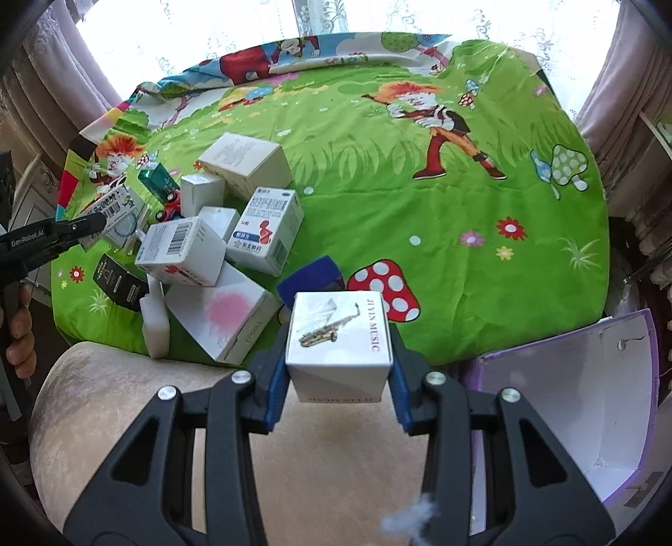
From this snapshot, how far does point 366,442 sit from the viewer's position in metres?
0.115

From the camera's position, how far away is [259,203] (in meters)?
0.215

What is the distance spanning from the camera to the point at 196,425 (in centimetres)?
6.3

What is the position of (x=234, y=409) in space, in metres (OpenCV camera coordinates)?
(-0.031, 0.043, 0.062)

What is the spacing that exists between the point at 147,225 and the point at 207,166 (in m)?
0.121

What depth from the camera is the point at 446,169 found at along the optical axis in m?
0.261

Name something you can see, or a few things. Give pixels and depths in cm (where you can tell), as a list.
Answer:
- beige cushion (105, 398)
- white bottle (155, 323): 16.5 cm
- blue-and-white medicine box (269, 229): 20.1 cm
- barcode box (181, 251): 15.5 cm
- open purple-edged white box (588, 403)

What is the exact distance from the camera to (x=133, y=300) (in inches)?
8.36

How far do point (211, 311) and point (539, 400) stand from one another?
0.916ft

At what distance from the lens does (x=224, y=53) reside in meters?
0.488

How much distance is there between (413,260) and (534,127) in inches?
10.27

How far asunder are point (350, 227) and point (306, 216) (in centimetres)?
4.5

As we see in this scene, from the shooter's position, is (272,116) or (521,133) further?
(272,116)

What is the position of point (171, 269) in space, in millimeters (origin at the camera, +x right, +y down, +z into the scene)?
(-124, 6, 162)

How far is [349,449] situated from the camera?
0.361 ft

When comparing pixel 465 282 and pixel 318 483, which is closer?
pixel 318 483

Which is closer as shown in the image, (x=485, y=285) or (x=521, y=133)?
(x=485, y=285)

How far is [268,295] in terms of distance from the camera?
18.4 cm
